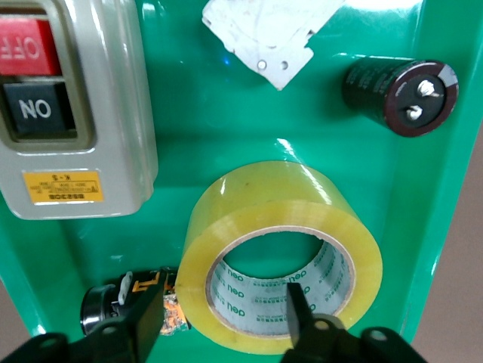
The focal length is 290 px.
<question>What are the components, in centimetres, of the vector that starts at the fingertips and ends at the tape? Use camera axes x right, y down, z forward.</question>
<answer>(2.2, -5.7, -2.7)</answer>
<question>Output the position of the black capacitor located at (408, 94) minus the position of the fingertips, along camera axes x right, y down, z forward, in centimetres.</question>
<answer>(7.5, -9.8, -5.0)</answer>
